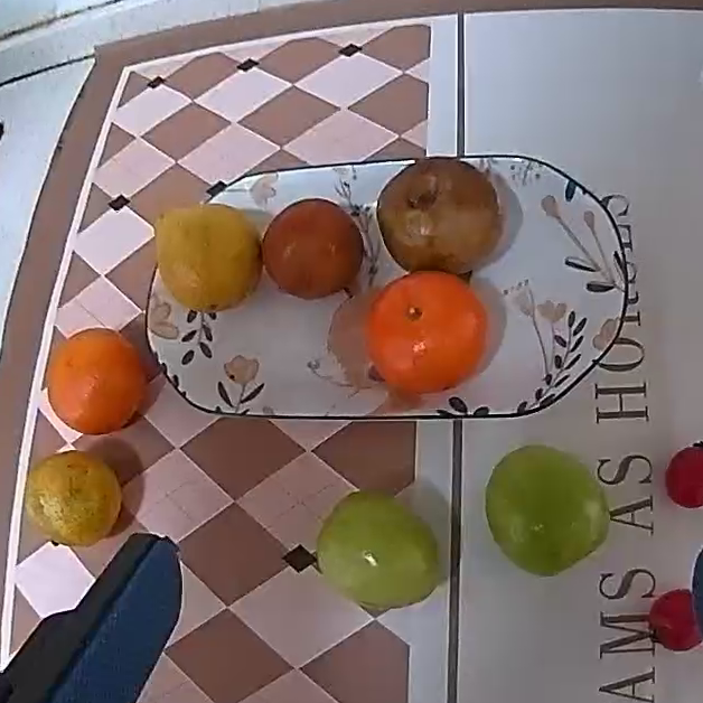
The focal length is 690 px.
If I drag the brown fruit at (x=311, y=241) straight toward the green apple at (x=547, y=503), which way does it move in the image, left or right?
right

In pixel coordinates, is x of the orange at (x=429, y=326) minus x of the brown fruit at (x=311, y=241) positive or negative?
positive

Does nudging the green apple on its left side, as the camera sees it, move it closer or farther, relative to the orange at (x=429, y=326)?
farther

